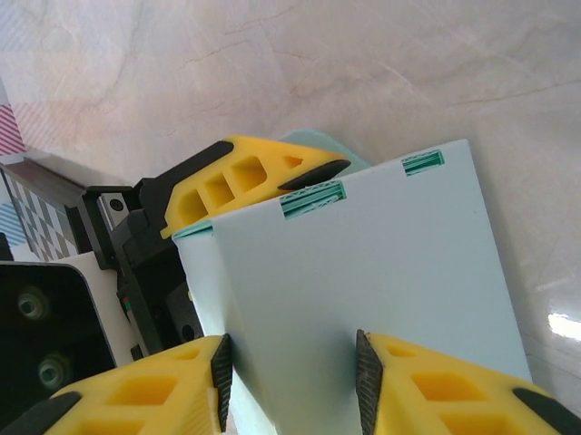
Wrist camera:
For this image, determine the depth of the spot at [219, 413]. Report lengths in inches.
3.3 inches from the camera.
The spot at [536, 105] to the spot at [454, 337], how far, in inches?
I'd say 3.2 inches.
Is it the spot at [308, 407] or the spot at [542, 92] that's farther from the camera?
The more distant is the spot at [542, 92].
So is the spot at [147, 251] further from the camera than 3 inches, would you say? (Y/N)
Y
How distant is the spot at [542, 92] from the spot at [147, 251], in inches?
~5.6 inches
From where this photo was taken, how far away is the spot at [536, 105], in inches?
Its depth is about 4.6 inches.
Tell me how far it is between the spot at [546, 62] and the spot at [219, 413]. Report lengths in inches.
About 5.5 inches, straight-line.
